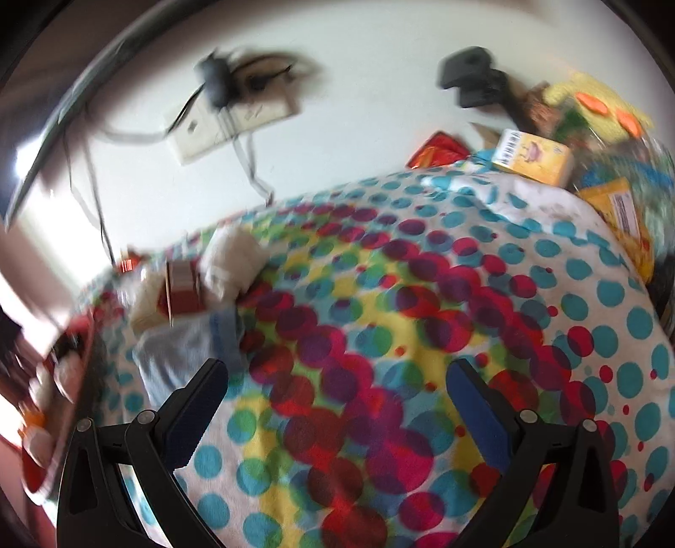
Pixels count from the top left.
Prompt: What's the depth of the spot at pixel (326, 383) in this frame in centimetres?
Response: 14.7 cm

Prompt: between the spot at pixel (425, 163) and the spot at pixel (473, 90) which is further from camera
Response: the spot at pixel (425, 163)

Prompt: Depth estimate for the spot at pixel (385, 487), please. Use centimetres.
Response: 9.5 cm

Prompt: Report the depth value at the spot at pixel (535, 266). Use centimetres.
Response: 15.7 cm

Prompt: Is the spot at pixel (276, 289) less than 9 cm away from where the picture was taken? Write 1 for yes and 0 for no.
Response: 0

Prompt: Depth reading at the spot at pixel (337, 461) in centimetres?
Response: 11.2 cm

